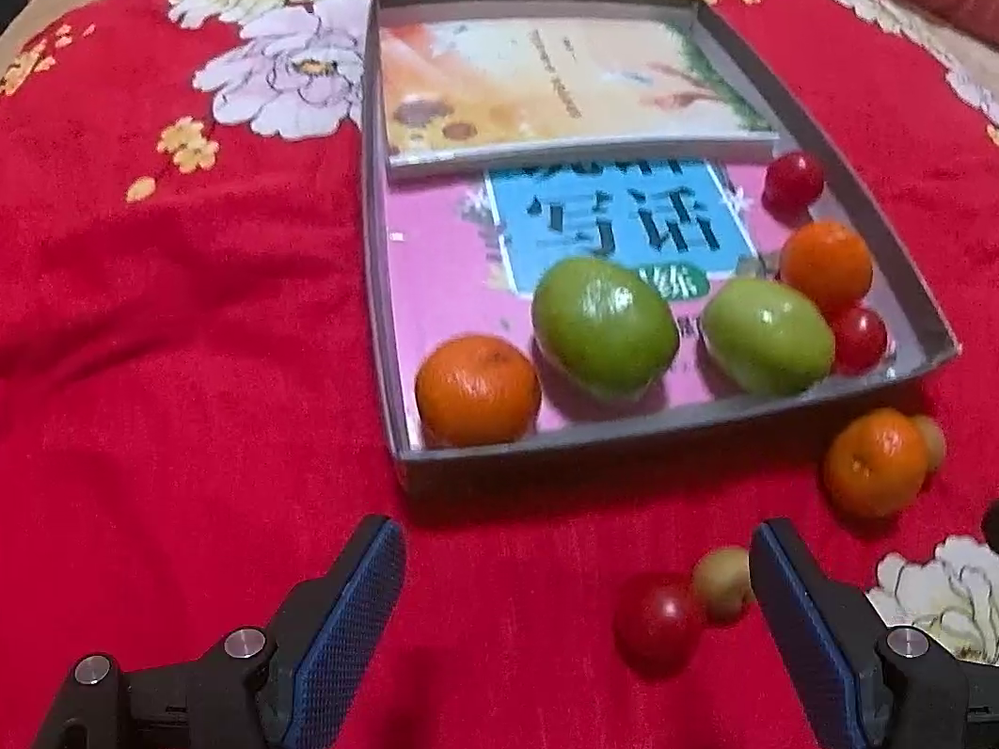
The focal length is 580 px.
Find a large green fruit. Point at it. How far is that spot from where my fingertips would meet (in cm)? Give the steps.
Where the fingertips would meet: pixel (581, 523), depth ≈ 13.1 cm
Large green fruit: pixel (602, 325), depth ≈ 18.0 cm
Forward = object depth - fingertip depth = 18.0 - 13.1 = 4.9 cm
Right of the fingertips ≈ 0.6 cm
Down from the fingertips ≈ -4.9 cm
Total distance = √(forward² + right² + down²) = √(4.9² + 0.6² + (-4.9)²) = 7.0 cm
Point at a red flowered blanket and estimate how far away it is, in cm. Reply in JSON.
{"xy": [116, 426], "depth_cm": 16.8}
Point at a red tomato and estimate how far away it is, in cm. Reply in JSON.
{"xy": [659, 617], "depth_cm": 15.9}
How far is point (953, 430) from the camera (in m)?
0.225
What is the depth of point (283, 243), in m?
0.215
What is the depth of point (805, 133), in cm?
28.3
